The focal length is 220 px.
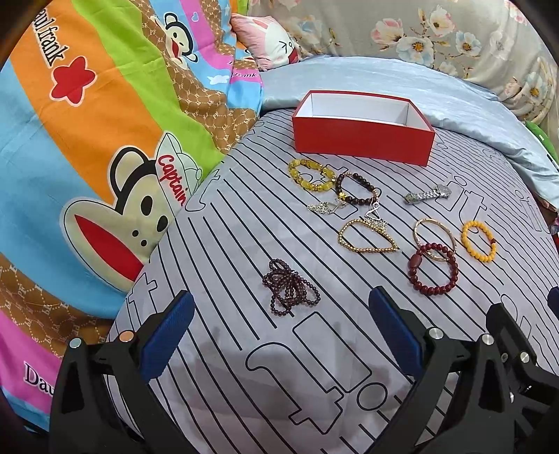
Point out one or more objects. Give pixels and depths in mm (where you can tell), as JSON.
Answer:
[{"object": "gold bead chain", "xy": [367, 236]}, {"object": "dark purple bead strand", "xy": [290, 292]}, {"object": "empty red box", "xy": [363, 140], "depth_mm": 293}, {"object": "colourful cartoon blanket", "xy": [87, 140]}, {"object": "yellow stone bracelet", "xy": [310, 175]}, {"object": "dark bead bracelet", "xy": [356, 190]}]

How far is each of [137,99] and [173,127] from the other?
0.08 meters

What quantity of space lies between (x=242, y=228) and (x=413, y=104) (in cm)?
41.5

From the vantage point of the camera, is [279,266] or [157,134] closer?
[279,266]

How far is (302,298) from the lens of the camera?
0.609ft

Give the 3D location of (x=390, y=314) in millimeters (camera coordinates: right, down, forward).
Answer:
(51, 40, 83)

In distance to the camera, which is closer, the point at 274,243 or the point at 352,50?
the point at 274,243

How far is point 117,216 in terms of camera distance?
0.20m

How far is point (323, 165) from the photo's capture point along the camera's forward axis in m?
0.32

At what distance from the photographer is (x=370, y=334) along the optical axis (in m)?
0.16

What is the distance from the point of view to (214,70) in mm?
489

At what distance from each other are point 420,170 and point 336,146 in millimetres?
144

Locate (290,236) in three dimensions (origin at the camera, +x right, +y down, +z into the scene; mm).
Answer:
(12, 11, 238)

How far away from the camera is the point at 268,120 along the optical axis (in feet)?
1.51

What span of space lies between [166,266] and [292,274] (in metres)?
0.15

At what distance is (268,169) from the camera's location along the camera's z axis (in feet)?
1.06

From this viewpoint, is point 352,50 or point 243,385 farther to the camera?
point 352,50

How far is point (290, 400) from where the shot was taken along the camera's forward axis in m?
0.13
